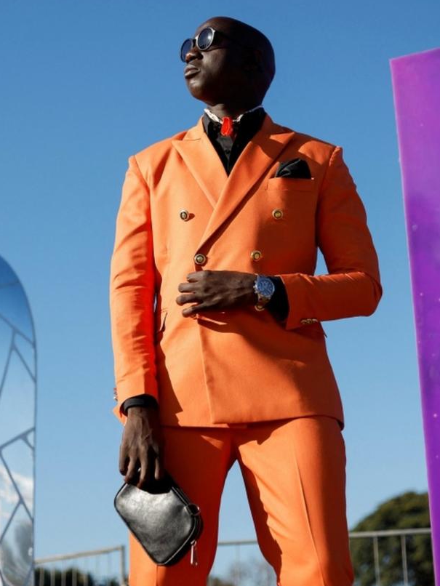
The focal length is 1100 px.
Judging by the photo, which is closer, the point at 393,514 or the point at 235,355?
the point at 235,355

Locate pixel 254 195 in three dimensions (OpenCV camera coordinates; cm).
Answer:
(10, -27, 308)

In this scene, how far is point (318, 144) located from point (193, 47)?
0.47 metres

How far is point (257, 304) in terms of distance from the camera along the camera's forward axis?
286 centimetres

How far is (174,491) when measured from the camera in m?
2.76

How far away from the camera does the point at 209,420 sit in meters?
2.85

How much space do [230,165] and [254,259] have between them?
35 centimetres

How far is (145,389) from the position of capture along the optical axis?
9.50 feet

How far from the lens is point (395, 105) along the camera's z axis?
341cm

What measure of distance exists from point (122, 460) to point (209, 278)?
0.52 meters

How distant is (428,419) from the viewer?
3.18 meters

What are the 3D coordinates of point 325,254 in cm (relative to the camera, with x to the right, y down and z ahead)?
(30, -11, 315)

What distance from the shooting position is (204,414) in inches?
112

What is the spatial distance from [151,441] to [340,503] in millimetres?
500

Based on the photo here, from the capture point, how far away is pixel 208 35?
10.6 feet

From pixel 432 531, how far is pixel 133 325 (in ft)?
3.37

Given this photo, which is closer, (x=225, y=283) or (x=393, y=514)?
(x=225, y=283)

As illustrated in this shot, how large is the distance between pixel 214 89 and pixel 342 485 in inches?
48.5

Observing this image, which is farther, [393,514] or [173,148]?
[393,514]

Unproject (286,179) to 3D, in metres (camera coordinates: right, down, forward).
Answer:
(0.19, -0.32, 3.11)

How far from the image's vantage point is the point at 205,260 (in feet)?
9.82
